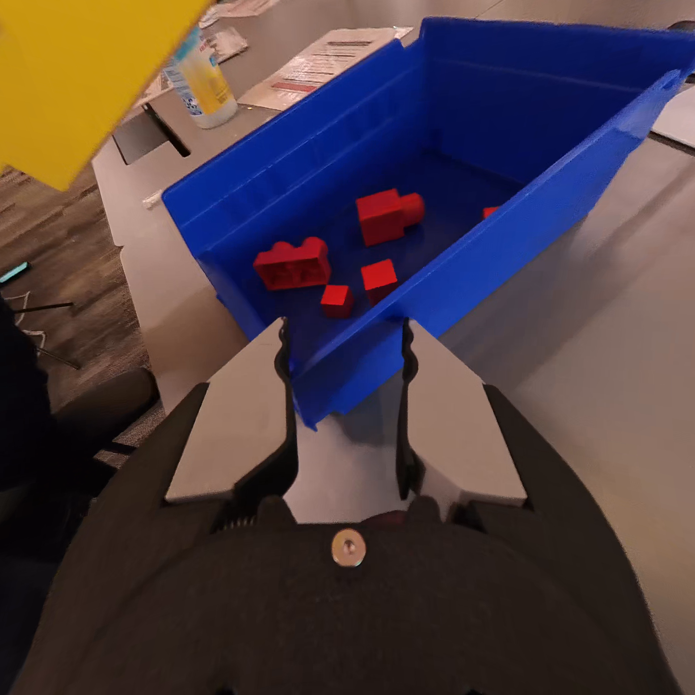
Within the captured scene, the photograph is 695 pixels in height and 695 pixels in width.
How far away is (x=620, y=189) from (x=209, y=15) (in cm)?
148.3

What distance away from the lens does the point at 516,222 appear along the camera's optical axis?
15.5 centimetres

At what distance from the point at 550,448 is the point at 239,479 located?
0.074 m

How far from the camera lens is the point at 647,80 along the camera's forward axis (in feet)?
0.564

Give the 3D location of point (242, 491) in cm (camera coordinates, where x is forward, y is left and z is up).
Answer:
(6.3, 2.3, -3.1)

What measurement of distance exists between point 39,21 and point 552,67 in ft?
0.965

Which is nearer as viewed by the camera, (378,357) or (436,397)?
(436,397)

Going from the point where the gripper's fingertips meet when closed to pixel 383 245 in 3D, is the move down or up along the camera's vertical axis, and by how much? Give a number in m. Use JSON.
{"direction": "up", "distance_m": 0.082}

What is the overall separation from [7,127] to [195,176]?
99mm

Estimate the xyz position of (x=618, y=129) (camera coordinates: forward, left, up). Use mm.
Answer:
(150, -140, 113)

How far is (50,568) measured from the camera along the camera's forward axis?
25.1cm

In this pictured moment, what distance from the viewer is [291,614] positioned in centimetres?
4.2

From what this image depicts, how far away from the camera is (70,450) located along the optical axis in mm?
341

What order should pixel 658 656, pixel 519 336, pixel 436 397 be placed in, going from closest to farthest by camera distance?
pixel 658 656 < pixel 436 397 < pixel 519 336

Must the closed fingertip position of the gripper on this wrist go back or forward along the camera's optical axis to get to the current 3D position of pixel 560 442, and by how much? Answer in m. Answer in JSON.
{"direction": "forward", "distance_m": 0.019}

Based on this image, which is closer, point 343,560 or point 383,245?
point 343,560

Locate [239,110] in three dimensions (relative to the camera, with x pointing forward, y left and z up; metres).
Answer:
(0.548, 0.202, 0.444)

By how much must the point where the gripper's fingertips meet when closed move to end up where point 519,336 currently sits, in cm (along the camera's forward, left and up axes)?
(5.5, -12.3, -0.6)

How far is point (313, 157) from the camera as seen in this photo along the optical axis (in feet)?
0.894

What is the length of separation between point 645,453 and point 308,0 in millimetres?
1228

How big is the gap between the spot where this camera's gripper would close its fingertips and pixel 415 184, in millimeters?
230

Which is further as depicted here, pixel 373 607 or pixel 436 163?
pixel 436 163

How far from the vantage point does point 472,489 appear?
0.206 feet

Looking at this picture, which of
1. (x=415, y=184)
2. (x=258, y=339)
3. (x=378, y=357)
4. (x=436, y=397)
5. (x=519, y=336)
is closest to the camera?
(x=436, y=397)

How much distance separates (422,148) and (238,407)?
0.357m

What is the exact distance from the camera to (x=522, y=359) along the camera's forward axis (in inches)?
7.86

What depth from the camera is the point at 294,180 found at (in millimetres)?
274
